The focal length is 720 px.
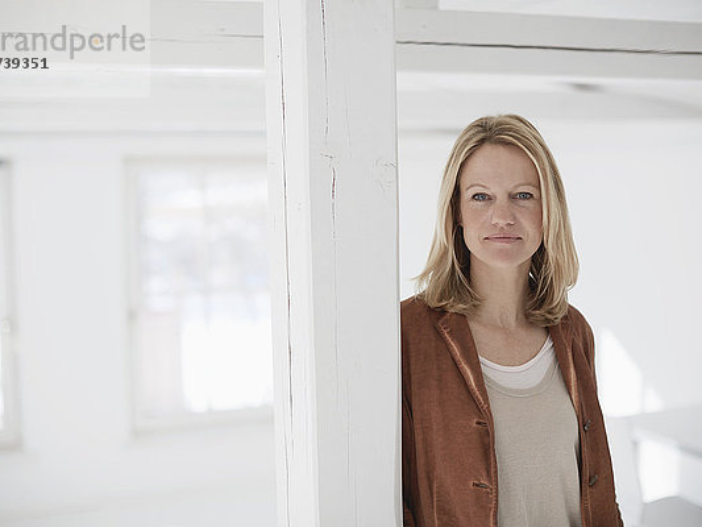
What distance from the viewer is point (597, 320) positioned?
3956 mm

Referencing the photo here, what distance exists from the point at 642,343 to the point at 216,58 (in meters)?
3.09

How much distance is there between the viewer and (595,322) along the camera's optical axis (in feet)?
13.0

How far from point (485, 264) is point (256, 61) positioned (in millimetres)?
623

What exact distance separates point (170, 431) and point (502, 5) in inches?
129

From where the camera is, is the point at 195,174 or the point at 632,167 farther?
the point at 195,174

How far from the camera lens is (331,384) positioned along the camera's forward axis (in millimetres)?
741

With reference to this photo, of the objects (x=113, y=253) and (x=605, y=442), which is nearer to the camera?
(x=605, y=442)

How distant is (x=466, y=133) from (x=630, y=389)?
10.7ft

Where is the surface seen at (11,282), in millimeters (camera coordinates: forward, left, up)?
(4062, 1916, -108)

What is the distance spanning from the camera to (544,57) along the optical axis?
161cm

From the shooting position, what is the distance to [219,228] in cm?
453

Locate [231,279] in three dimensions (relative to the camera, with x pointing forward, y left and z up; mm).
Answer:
(4558, 757, -104)

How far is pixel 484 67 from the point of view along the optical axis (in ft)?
5.16

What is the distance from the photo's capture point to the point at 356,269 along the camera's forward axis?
75cm

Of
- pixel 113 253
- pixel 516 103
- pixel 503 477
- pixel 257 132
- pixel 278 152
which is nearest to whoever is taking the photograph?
pixel 278 152

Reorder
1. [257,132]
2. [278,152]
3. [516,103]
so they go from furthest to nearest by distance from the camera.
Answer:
[257,132], [516,103], [278,152]

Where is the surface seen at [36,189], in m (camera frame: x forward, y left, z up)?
(4.07, 1.78, 0.42)

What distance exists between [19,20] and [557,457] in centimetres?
123

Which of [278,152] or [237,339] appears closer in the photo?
[278,152]

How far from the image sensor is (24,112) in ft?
6.41

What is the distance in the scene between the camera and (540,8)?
2142 mm

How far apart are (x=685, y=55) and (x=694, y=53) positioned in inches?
1.1
